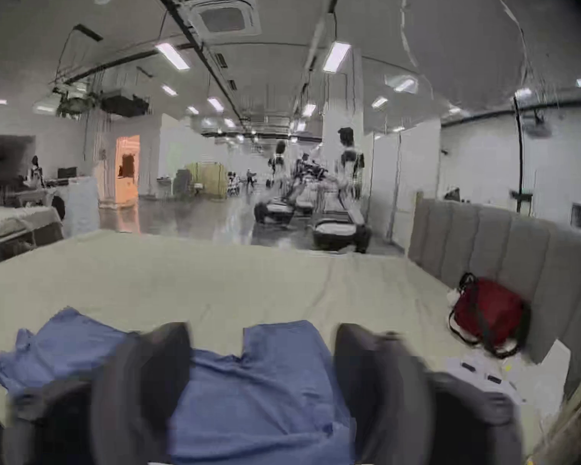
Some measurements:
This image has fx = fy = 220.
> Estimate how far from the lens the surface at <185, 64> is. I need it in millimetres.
3376 mm
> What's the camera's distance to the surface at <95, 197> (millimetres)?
2091 mm
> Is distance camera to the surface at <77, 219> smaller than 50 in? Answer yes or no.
no
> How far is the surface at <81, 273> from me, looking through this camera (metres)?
0.523 m
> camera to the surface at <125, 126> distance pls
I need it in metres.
5.426 m
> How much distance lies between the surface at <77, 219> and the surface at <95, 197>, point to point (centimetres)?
44.5 cm
